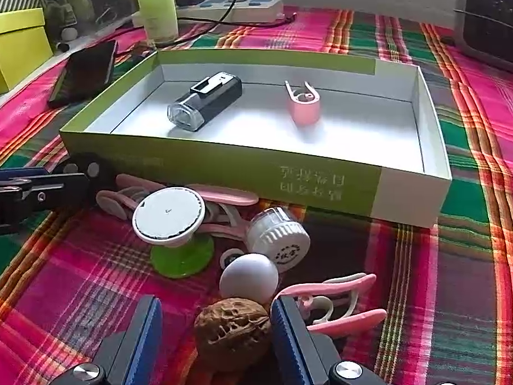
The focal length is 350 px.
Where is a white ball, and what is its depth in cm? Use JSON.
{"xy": [251, 276], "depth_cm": 13.8}
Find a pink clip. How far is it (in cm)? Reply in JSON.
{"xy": [304, 99], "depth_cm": 24.6}
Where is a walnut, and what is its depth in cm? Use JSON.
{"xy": [232, 332], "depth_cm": 12.0}
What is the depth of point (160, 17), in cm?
40.8
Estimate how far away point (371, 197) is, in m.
0.163
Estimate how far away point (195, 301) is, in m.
0.157
